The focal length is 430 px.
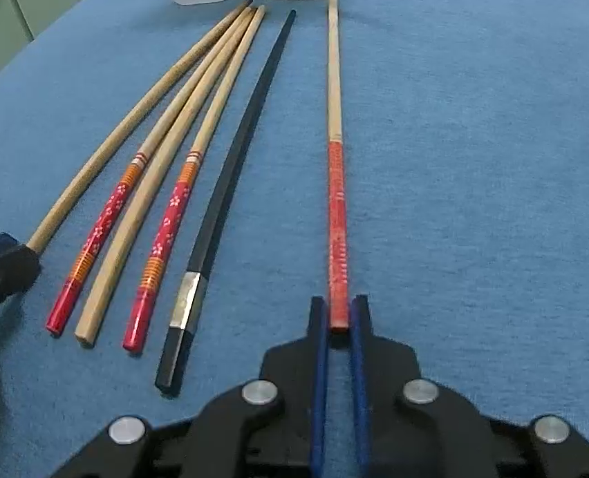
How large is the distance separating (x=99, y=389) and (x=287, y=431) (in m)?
0.085

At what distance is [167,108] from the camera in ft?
0.666

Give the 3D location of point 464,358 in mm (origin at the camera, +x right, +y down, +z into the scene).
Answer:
(49, 36, 114)

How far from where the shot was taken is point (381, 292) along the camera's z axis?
0.431 ft

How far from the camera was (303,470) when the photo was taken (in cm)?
6.4

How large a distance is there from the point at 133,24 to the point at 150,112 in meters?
0.148

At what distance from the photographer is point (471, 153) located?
0.159 m

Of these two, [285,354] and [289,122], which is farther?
[289,122]

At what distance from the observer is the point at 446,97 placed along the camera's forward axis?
18.2 centimetres

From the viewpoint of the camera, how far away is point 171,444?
0.233ft

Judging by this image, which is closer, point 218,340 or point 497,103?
point 218,340

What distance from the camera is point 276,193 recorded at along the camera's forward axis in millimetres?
163

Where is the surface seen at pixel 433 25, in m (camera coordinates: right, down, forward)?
(0.083, -0.130, 0.225)

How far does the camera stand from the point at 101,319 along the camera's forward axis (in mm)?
142

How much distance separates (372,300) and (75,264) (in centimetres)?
11.4

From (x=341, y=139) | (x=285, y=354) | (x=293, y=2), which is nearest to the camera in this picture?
(x=285, y=354)

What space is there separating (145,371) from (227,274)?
44mm

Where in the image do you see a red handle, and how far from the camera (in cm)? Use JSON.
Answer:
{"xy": [336, 185], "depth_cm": 15.4}
